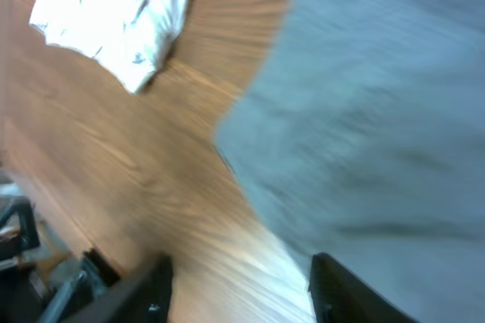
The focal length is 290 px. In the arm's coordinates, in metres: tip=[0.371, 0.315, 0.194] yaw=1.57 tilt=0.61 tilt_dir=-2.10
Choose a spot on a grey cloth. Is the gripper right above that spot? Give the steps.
Grey cloth: pixel (374, 138)
Where the gripper would land: (354, 174)
Error right in the image ≈ 0.014 m
Error up in the image ≈ 0.033 m
Image right, in the arm's axes = (cos(yaw), sin(yaw)) = (cos(1.57), sin(1.57)) = (0.001, 1.000)
Image up, in the arm's axes = (-sin(yaw), cos(yaw)) = (-1.000, 0.001)
Move = error right × image right + error up × image up = 0.014 × (0.001, 1.000) + 0.033 × (-1.000, 0.001) = (-0.033, 0.014) m
New position = tip + move = (0.371, 0.315) + (-0.033, 0.014) = (0.338, 0.329) m
Length of the move = √((-0.033)² + 0.014²) = 0.036 m
Lined up (within 0.02 m)? 0.036 ≥ 0.02, so no
